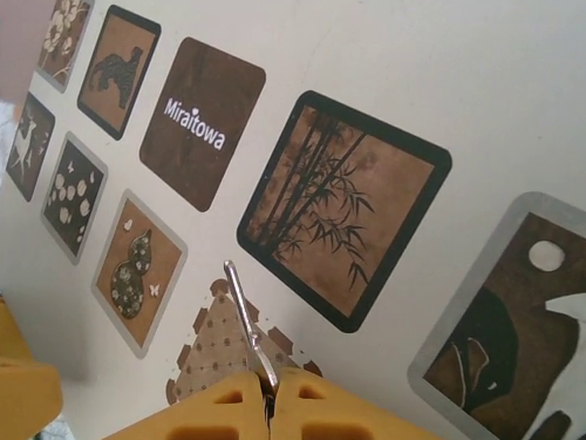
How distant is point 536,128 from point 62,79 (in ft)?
0.576

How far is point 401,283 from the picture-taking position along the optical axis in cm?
8.3

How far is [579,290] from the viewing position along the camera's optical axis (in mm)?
67

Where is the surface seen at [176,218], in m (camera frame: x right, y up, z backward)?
(-0.032, 0.000, -0.125)

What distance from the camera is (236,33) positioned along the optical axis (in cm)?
11.8

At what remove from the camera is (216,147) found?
11.8 centimetres

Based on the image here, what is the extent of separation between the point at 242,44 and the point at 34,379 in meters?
0.111

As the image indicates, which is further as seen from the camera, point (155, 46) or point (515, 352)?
point (155, 46)

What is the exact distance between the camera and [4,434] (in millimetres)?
121

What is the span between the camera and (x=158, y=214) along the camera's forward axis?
0.131 meters

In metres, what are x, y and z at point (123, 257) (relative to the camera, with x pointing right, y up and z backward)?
(-0.053, -0.012, -0.141)

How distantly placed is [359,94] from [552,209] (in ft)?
0.135

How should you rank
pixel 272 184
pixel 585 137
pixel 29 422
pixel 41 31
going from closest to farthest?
pixel 585 137 < pixel 272 184 < pixel 29 422 < pixel 41 31

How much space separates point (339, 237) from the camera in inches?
3.63

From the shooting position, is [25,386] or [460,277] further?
[25,386]

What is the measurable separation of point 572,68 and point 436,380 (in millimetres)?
52

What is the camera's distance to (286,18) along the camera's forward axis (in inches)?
4.21

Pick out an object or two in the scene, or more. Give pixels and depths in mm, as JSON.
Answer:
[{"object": "thin silver key", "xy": [249, 324], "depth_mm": 104}]
